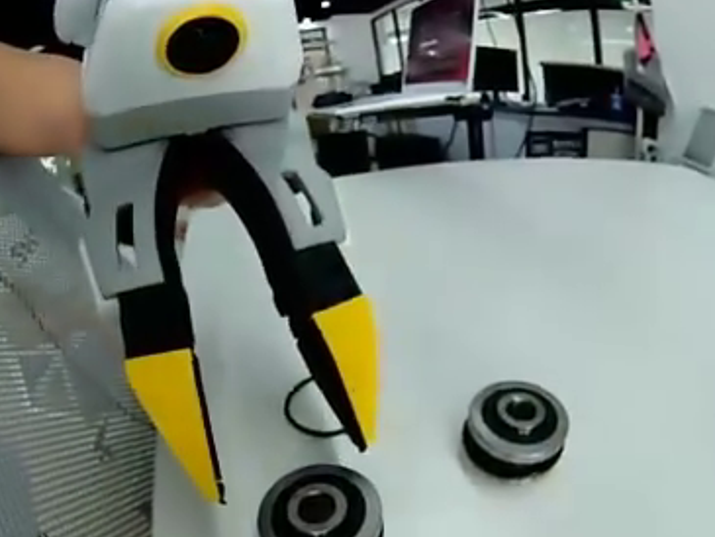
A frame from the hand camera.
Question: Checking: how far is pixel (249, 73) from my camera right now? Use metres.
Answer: Roughly 0.12 m

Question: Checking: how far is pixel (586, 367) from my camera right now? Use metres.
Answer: Roughly 0.19 m

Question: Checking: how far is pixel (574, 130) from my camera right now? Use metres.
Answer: Roughly 1.89 m

